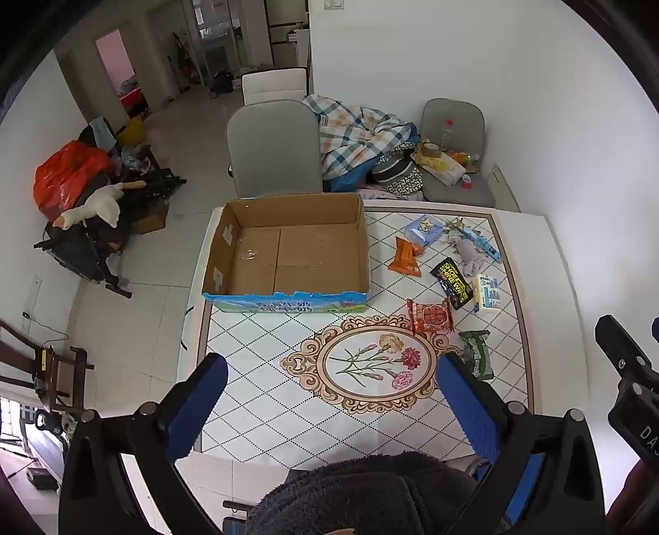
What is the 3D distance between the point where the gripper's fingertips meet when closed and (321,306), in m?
0.385

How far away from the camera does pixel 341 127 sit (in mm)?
1071

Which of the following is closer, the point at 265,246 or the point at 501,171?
the point at 265,246

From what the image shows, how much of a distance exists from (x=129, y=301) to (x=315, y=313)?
1.603 meters

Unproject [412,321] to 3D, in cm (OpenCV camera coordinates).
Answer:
(18.0, 9.2, 53.4)

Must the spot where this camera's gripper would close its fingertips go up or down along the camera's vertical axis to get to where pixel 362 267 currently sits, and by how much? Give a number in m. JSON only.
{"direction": "up", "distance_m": 0.061}

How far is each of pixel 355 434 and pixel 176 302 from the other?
1.371 m

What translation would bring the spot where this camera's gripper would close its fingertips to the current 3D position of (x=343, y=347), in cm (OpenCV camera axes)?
(2.6, 11.0, 39.5)

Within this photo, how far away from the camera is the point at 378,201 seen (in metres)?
0.699

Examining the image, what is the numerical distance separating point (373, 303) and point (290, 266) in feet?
0.707

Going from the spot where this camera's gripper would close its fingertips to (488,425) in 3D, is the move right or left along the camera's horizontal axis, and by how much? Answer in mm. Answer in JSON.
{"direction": "right", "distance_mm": 55}

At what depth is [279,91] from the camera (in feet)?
3.740

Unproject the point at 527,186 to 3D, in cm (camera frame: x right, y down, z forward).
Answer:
(87.1, -41.6, 81.3)

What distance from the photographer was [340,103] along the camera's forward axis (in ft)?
3.536

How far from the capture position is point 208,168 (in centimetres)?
189.8

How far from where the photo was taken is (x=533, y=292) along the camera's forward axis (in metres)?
0.562

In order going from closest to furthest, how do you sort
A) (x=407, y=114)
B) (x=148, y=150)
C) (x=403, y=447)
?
(x=403, y=447) < (x=407, y=114) < (x=148, y=150)

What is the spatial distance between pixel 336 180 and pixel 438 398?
98.2 centimetres

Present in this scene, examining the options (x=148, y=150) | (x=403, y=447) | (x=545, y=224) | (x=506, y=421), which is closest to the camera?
(x=506, y=421)

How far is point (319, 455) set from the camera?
1.392ft

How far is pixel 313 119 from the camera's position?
82.2cm

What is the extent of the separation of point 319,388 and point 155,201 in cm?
193.4

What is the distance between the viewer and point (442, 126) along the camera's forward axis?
1.064 metres

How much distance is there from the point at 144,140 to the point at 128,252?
83.06 inches

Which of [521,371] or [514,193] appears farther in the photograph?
[514,193]

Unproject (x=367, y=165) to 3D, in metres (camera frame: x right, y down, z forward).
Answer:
(0.164, -0.521, 1.063)
